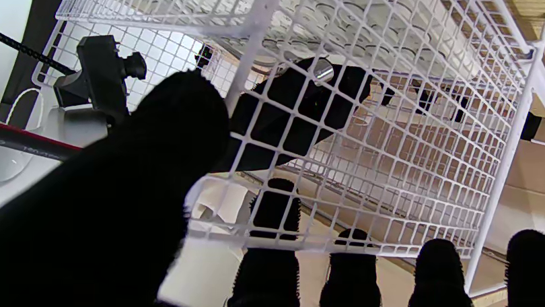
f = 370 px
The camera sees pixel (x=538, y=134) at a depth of 38 cm.
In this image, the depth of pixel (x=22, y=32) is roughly 74 cm.
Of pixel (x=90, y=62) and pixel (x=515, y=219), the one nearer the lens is pixel (x=90, y=62).
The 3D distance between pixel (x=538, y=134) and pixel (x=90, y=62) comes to 43 cm.
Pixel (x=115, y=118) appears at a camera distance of 24 cm.
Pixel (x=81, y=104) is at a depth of 24 cm.
